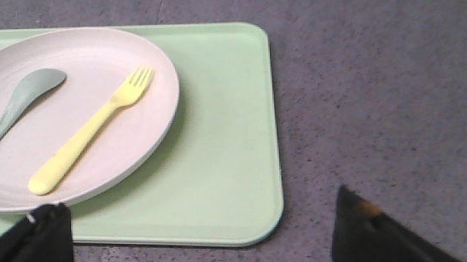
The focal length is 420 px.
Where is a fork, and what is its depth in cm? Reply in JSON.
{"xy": [50, 174], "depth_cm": 34.1}
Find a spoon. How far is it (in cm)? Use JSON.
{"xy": [38, 82], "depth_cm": 41.7}
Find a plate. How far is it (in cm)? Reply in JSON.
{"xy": [97, 57], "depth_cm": 44.9}
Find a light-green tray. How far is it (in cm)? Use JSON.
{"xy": [207, 189], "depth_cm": 32.6}
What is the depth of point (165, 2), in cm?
53.8
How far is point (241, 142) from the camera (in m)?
0.357
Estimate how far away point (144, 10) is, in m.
0.530
